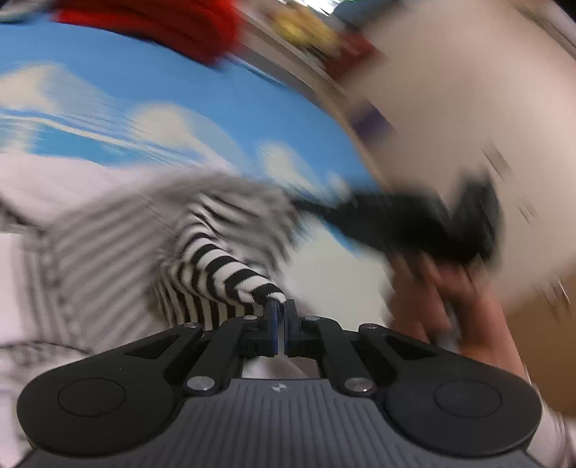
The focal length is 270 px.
The depth of point 237,159 is 518 mm.
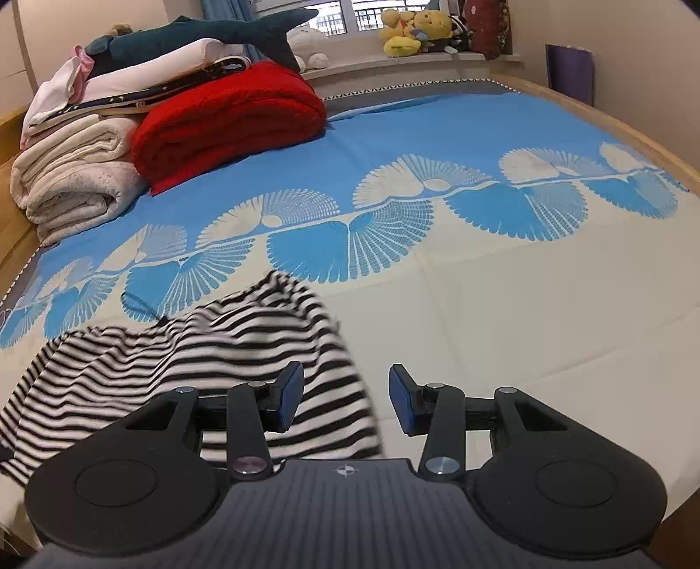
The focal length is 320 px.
The depth of point 306,76 is 1125 mm.
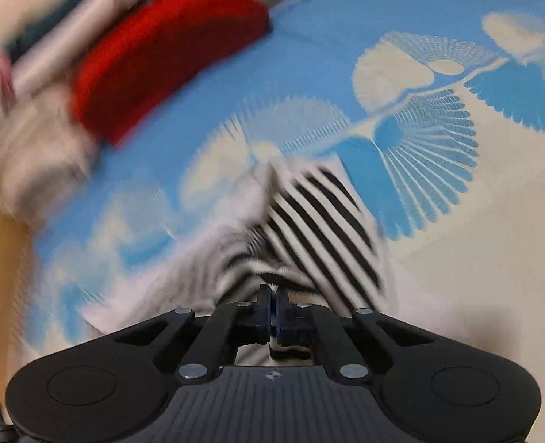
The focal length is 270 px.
The depth of point 310,33 is 491 mm.
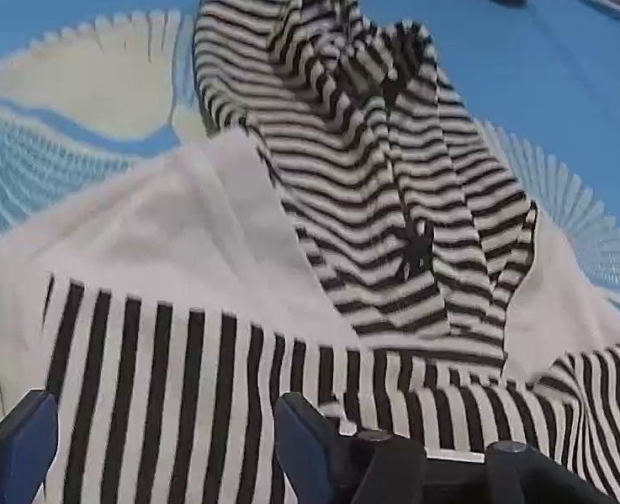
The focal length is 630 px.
The depth of point 277,358 is 318 mm.
